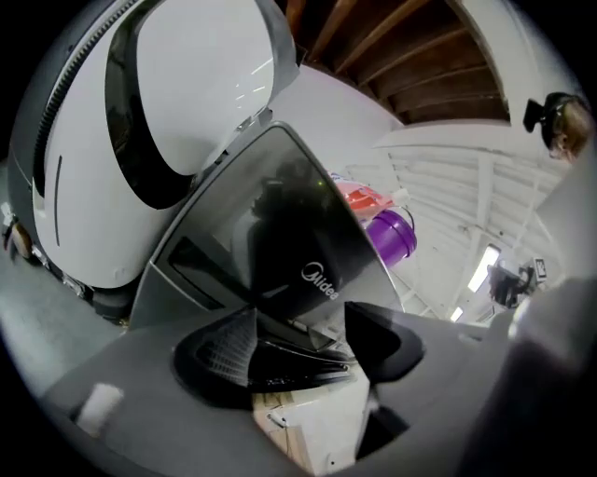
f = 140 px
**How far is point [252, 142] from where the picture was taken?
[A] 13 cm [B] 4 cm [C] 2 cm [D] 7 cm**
[D] 7 cm

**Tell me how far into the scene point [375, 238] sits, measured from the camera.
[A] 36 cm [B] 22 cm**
[A] 36 cm

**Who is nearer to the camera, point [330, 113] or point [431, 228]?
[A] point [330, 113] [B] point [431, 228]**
[A] point [330, 113]

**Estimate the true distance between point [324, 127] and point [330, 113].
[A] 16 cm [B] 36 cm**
[A] 16 cm

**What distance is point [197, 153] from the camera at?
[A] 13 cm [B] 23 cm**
[B] 23 cm

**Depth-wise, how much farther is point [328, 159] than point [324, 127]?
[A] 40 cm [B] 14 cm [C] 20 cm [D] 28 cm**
[C] 20 cm

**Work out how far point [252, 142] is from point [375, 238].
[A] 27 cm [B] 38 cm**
[B] 38 cm

